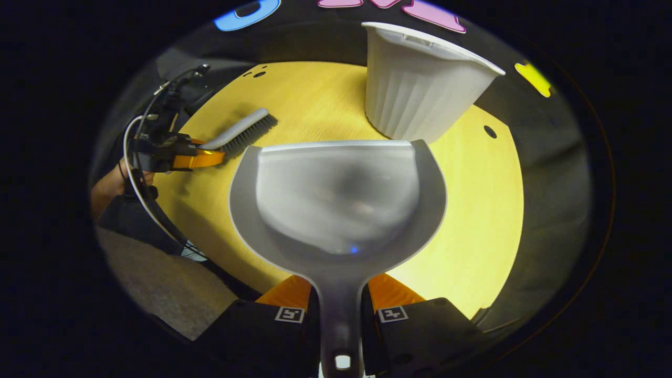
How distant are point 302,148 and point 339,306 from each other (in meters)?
0.174

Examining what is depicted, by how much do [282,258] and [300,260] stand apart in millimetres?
17

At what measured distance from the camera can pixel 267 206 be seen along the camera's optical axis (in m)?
0.171

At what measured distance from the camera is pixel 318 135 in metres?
0.313

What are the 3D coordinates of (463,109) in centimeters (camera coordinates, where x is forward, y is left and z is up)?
(17.2, -19.3, 14.6)

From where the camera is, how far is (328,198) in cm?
17.4

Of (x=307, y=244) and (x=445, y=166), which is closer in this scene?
(x=307, y=244)

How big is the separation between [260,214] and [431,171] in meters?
0.189

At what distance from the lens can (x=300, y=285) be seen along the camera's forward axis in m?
0.102

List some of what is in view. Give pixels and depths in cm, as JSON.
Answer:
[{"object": "grey broom", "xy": [239, 134], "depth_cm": 28.0}, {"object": "ribbed white bin", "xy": [415, 90], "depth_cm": 16.5}, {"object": "grey dustpan", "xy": [336, 199], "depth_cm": 17.4}]

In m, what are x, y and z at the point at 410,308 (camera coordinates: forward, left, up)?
(0.063, -0.039, -0.069)

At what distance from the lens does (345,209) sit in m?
0.171

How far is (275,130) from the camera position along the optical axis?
12.73 inches

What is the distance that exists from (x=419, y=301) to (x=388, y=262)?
5.0 cm

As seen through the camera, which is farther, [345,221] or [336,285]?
[345,221]

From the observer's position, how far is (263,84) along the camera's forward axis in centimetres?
40.8

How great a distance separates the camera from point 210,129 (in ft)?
1.146

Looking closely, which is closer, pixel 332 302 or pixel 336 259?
pixel 332 302
